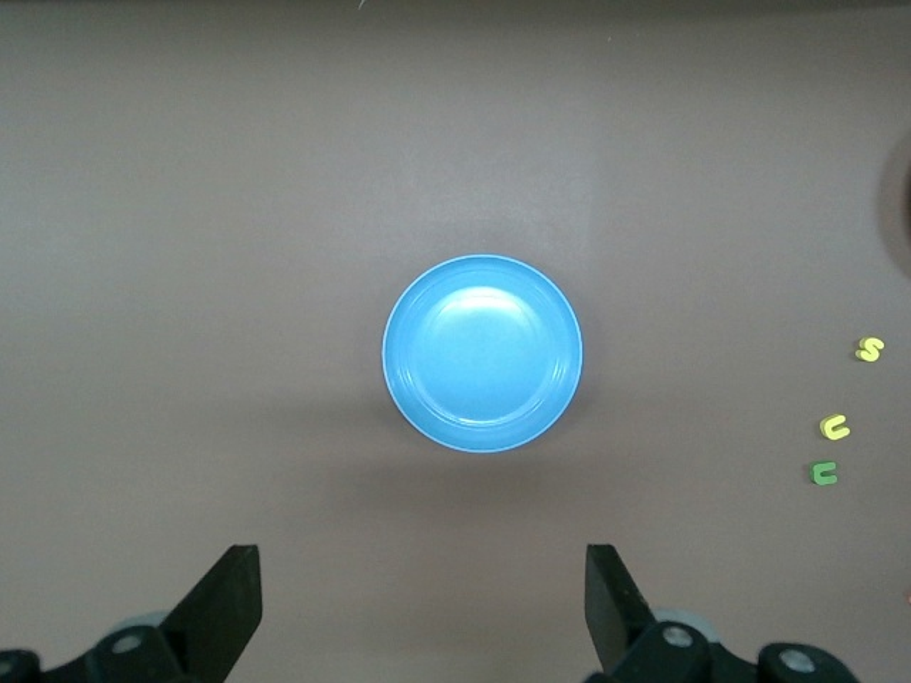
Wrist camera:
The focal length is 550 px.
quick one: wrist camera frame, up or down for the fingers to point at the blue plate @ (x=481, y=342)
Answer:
Up.
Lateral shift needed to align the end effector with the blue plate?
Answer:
Right: 3.2cm.
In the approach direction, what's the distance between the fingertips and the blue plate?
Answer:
About 40.4cm.
